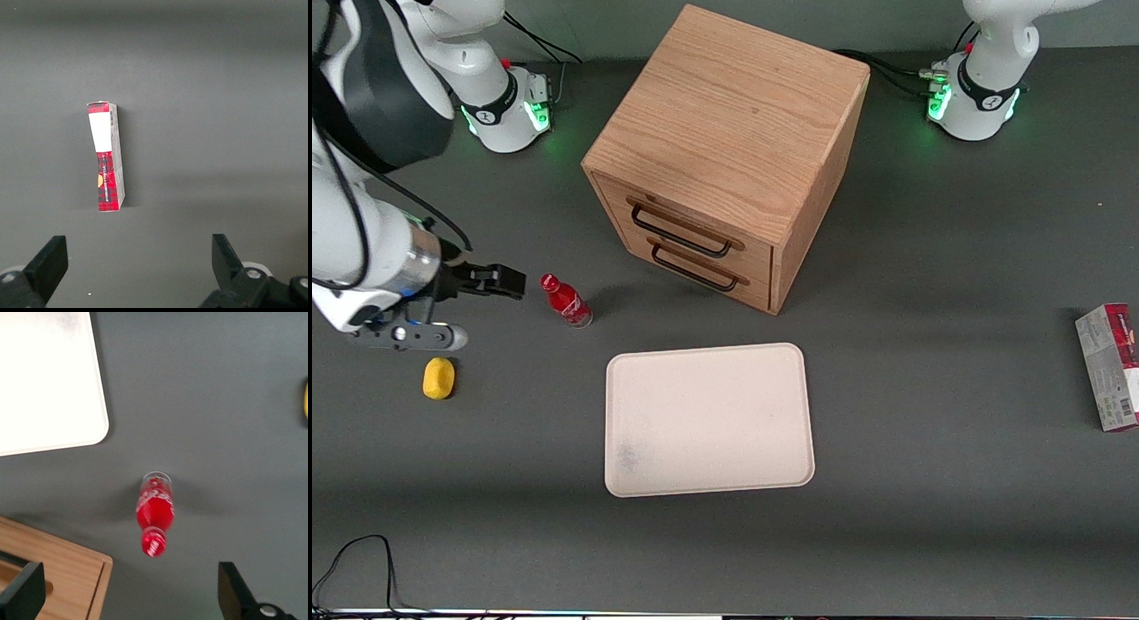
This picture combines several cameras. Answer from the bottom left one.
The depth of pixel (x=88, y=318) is 0.421 meters.
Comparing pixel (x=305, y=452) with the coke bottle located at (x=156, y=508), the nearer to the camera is the coke bottle located at (x=156, y=508).
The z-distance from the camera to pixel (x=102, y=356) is 0.442 meters.
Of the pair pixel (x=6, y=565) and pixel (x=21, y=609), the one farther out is pixel (x=6, y=565).
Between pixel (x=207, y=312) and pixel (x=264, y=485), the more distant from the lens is pixel (x=264, y=485).
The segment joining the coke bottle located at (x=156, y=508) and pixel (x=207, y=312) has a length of 0.288 meters.
